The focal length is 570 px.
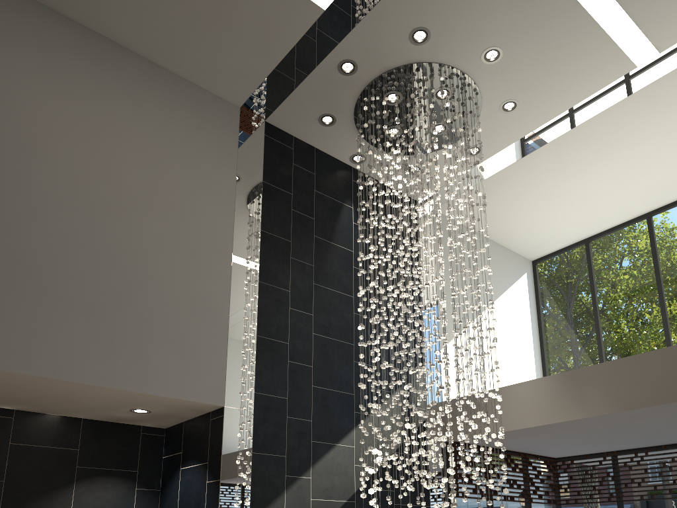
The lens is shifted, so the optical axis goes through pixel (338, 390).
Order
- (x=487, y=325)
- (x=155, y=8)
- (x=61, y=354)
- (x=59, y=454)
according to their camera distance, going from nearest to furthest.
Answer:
1. (x=61, y=354)
2. (x=155, y=8)
3. (x=59, y=454)
4. (x=487, y=325)

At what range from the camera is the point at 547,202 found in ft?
24.4

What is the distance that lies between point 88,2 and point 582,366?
7076mm

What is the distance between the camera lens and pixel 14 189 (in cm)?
427

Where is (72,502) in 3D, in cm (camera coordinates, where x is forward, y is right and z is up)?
(528, -247, -103)

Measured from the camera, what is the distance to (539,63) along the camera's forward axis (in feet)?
17.4

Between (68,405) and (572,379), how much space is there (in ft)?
15.5

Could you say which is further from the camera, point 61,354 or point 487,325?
point 487,325

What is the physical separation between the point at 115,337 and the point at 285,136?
3.07 metres

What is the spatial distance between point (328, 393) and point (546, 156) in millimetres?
3772

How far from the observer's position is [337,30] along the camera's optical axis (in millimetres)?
4948

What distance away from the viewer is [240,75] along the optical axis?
5424mm

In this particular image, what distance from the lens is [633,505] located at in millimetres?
7239

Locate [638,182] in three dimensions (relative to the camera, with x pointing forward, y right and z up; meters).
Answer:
(7.05, 3.71, 2.57)

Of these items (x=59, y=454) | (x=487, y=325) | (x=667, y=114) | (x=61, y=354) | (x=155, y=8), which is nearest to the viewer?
(x=61, y=354)

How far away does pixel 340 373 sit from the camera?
5.97m

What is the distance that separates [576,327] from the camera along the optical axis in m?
8.26

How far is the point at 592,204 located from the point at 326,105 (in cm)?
388

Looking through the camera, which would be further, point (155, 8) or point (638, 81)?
point (638, 81)

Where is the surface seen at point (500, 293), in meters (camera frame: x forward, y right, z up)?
(8.23, 2.33, 1.41)

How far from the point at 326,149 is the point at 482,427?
3601 mm

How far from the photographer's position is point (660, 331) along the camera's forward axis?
7.33 m
